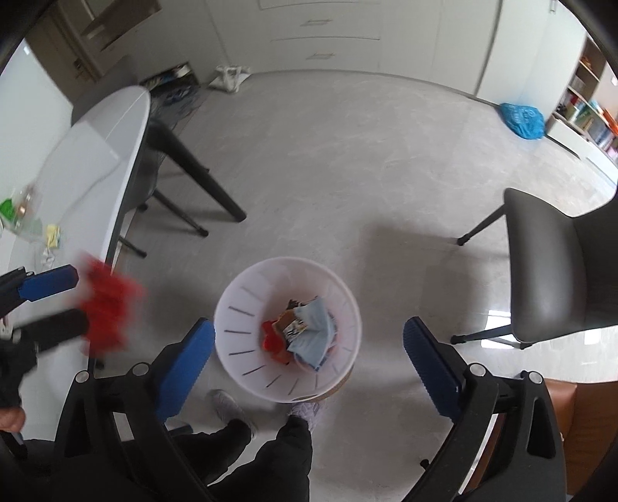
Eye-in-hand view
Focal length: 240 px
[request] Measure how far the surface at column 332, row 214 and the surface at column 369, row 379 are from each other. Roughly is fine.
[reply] Roughly 27 in in a straight line.
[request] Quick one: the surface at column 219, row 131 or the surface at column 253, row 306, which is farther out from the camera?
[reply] The surface at column 219, row 131 is farther.
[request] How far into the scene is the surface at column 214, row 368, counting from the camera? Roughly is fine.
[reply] Depth: 33 in.
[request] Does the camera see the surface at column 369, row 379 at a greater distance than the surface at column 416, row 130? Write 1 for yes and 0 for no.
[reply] 0
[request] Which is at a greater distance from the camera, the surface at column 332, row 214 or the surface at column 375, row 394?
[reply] Probably the surface at column 332, row 214.
